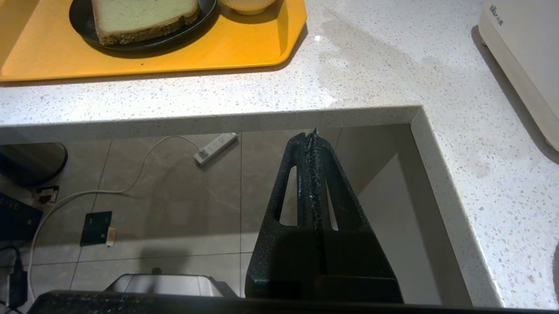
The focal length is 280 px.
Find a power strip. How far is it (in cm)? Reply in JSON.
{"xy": [206, 154], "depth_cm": 122.8}
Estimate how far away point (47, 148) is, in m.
1.166
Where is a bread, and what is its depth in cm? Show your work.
Pixel: (132, 21)
Edge pixels: (95, 22), (192, 22)
Span in the image = 192 - 95 = 97 px
True span: about 11.7 cm
Depth = focal length * true span / span in the image = 280 * 11.7 / 97 = 33.8 cm
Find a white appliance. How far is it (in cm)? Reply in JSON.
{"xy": [519, 22], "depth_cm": 30.9}
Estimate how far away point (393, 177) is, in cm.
47.1
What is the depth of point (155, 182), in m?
1.194
